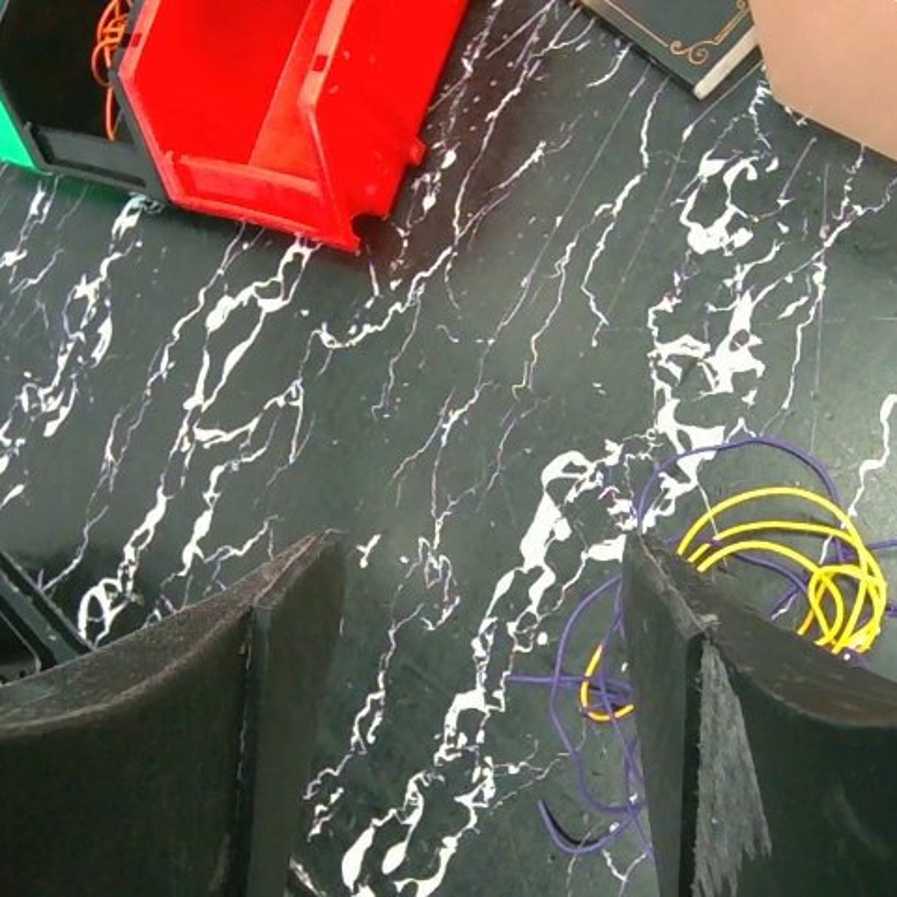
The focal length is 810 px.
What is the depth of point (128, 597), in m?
0.417
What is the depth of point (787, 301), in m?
0.301
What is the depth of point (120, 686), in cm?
7.6
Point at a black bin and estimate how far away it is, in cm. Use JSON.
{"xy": [36, 47], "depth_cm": 43.4}
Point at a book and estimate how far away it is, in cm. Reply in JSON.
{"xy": [707, 56], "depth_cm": 32.3}
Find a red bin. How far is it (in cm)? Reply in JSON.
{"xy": [277, 88], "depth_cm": 42.7}
